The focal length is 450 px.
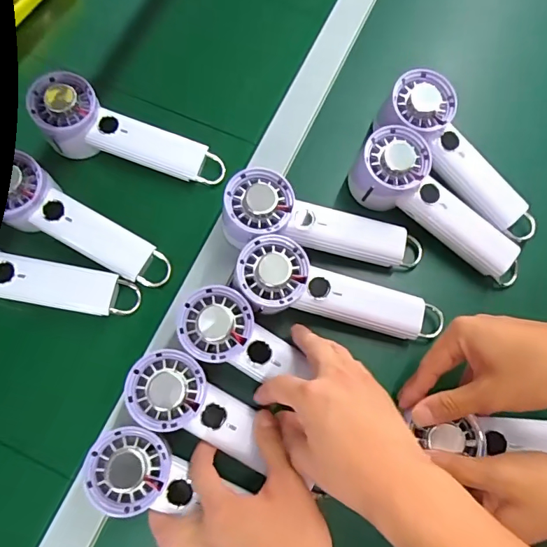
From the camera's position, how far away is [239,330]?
1.246 feet

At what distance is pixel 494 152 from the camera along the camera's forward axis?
0.750 m

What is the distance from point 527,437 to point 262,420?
223mm

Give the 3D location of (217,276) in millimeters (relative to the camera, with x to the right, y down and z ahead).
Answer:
(-57, 3, 455)

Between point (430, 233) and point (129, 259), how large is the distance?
0.973 feet

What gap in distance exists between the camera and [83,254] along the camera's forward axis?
43.6cm

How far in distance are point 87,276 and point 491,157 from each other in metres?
0.668

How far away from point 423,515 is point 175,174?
0.372 metres

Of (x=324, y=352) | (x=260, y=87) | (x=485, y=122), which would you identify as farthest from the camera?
(x=260, y=87)

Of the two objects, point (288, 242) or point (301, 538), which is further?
point (288, 242)

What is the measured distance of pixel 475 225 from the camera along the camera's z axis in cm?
43.0

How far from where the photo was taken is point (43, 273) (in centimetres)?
42.1

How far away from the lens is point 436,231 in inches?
17.14

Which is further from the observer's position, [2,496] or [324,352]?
[2,496]

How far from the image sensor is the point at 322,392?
0.308 meters

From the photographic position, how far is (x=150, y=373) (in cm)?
36.8

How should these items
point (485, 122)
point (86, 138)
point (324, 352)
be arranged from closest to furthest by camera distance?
point (324, 352)
point (86, 138)
point (485, 122)

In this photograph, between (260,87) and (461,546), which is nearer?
(461,546)

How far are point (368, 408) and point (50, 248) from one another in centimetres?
33.2

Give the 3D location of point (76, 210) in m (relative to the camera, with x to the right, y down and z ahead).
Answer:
(-0.192, -0.061, 0.434)

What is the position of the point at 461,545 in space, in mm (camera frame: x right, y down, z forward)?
(102, 147, 241)

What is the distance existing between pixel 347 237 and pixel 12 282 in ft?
1.034

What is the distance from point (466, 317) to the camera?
34.3 centimetres
